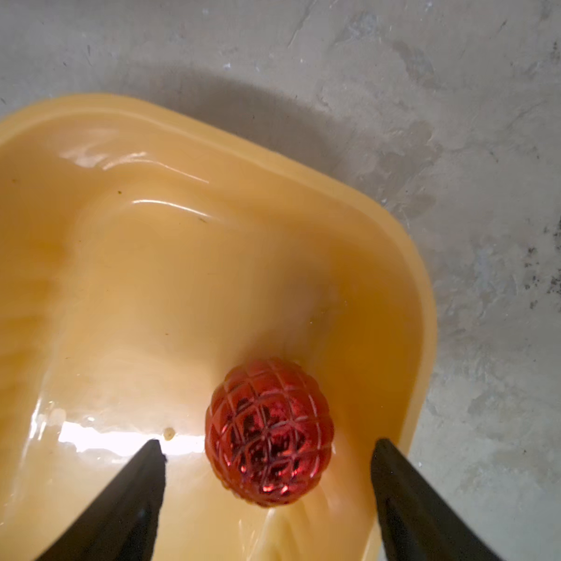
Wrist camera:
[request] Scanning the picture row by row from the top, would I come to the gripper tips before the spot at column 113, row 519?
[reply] yes
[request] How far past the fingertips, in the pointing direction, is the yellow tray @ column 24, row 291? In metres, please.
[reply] 0.047 m
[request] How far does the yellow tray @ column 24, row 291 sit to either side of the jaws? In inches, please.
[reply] 3.8 in to the left
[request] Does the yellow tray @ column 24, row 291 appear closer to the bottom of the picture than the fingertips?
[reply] no
